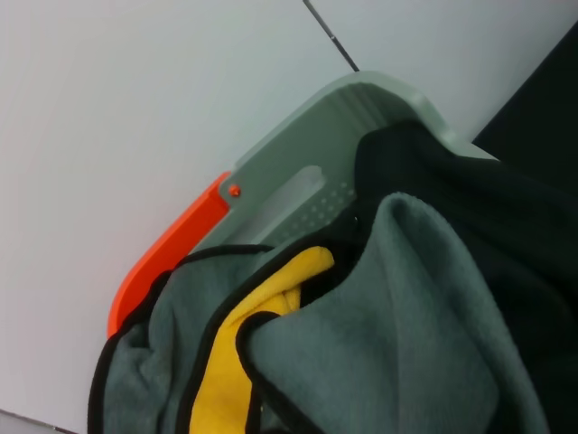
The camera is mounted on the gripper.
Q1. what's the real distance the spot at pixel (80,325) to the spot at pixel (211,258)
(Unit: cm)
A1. About 17.0 centimetres.

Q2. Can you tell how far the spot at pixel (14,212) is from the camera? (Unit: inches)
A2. About 17.6 inches.

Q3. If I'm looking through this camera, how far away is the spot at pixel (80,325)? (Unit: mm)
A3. About 465 millimetres.

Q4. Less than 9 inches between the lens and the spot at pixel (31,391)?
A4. No.

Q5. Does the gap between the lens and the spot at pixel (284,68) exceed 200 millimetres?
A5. Yes.

